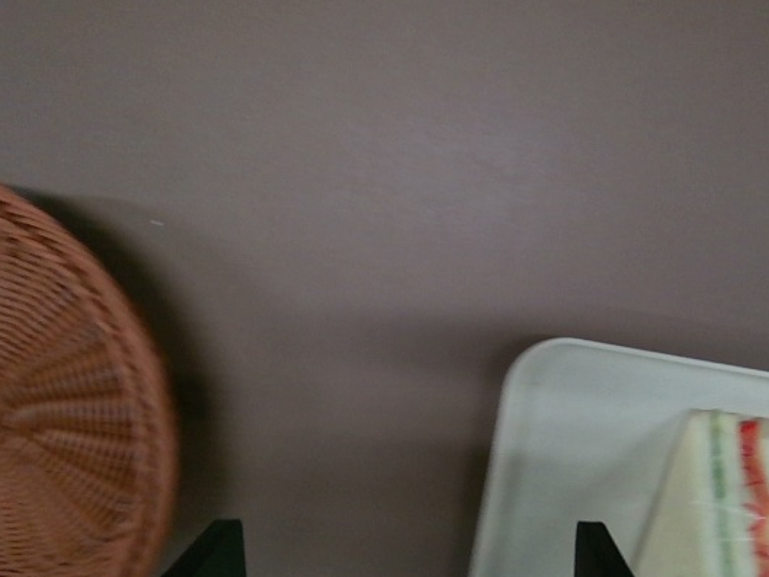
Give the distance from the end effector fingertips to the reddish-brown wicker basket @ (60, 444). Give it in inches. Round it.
Around 11 in.
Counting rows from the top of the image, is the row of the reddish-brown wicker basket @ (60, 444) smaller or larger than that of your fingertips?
Smaller.
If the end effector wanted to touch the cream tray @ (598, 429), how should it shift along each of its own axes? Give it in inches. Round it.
4 in right; 1 in down; 7 in forward.
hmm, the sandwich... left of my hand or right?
Right.
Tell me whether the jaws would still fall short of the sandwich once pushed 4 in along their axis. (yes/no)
Yes.
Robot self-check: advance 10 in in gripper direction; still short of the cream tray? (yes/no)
No.
